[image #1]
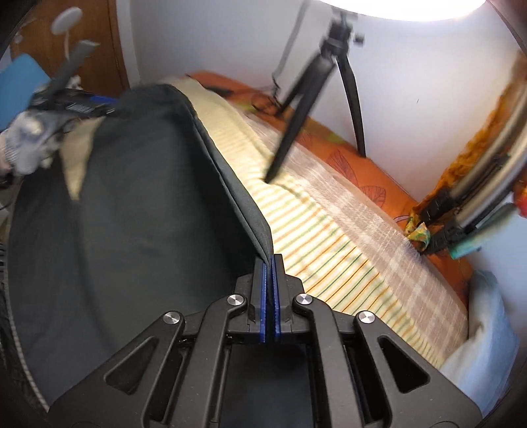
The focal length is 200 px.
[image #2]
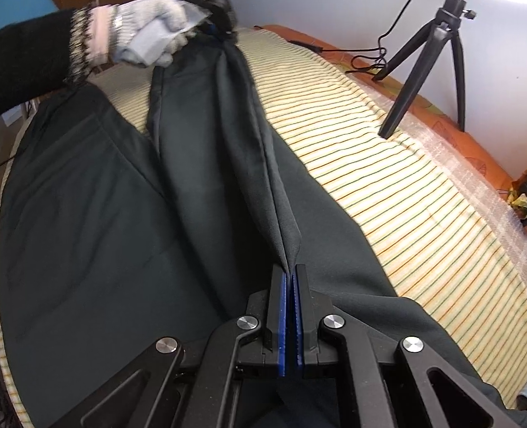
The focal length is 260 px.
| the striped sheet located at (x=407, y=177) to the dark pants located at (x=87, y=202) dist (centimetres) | 32 |
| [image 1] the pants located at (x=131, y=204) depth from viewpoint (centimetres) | 20 |
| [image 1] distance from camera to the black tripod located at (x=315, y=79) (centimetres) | 18 |
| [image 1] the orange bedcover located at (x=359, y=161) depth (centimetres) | 28 |
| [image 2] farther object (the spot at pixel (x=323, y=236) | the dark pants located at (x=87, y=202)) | dark pants located at (x=87, y=202) |
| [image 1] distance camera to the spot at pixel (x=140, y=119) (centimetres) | 29 |
